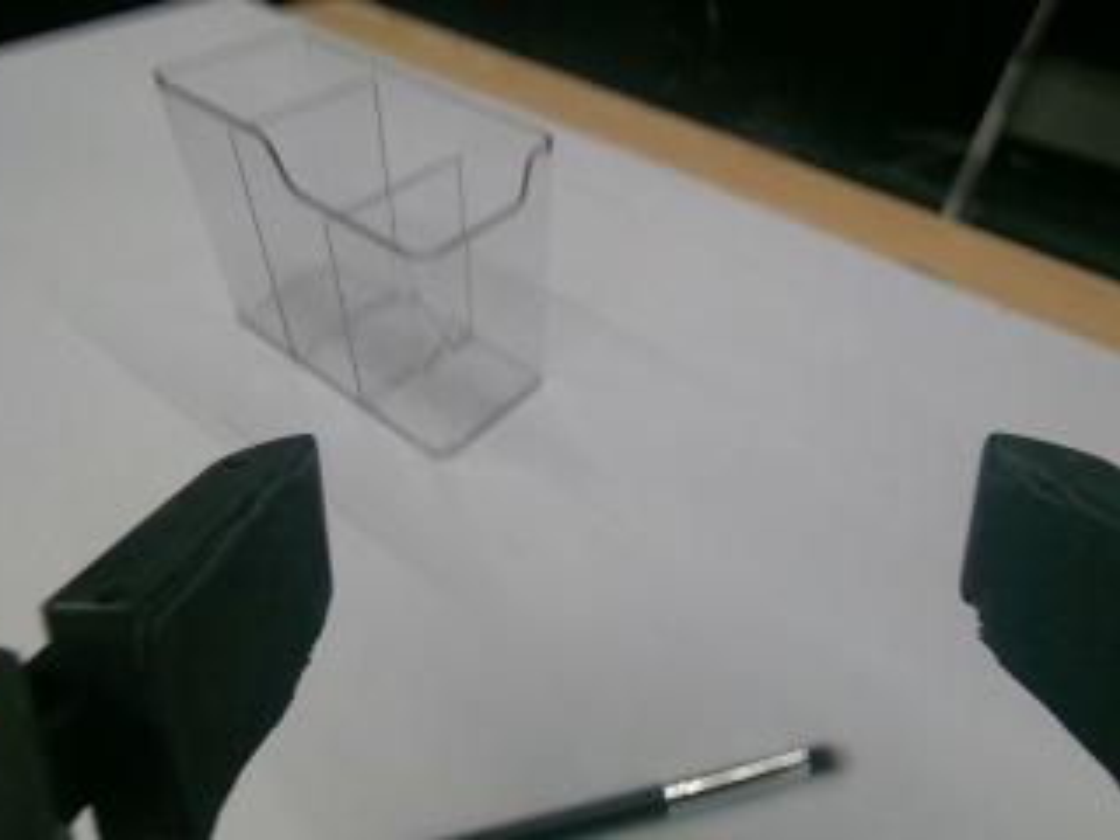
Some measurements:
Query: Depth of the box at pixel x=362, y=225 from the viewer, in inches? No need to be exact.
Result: Approx. 9 inches
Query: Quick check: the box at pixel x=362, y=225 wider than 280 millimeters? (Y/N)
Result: N
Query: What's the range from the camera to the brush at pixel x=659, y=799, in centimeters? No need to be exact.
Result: Approx. 20 centimeters
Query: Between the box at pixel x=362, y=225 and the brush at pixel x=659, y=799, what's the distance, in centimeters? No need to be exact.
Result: Approx. 18 centimeters
